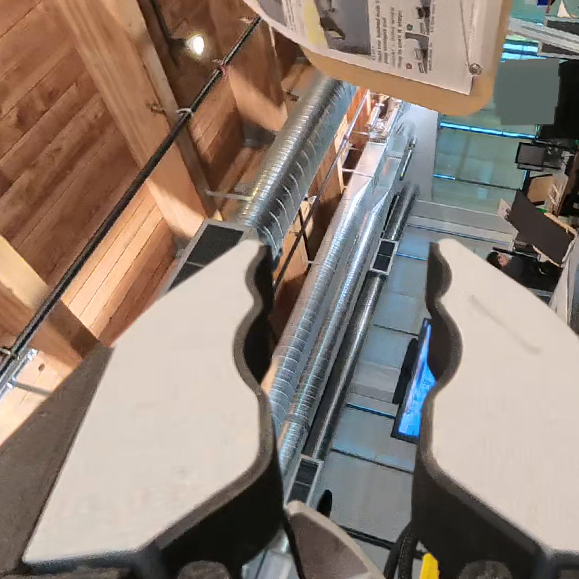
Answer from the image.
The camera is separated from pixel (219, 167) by 4.487 m.
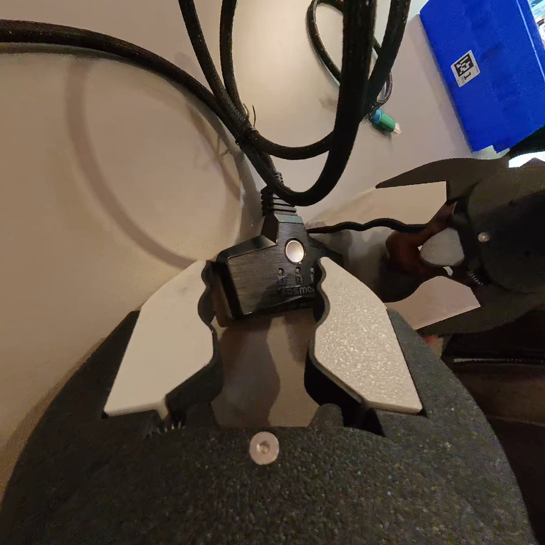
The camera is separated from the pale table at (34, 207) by 0.107 m.
